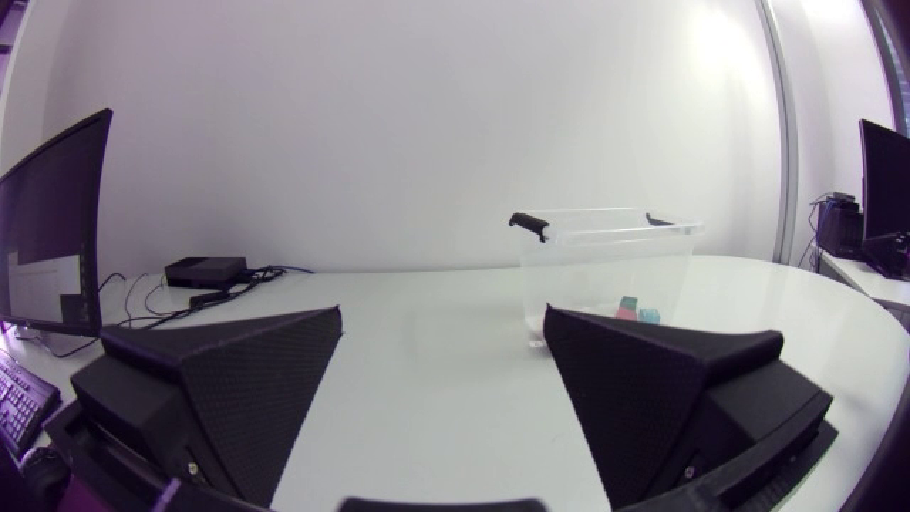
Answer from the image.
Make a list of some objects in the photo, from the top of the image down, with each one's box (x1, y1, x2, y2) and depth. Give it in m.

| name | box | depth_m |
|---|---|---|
| clear plastic bin | [509, 208, 704, 338] | 0.365 |
| black cable | [139, 266, 286, 330] | 0.748 |

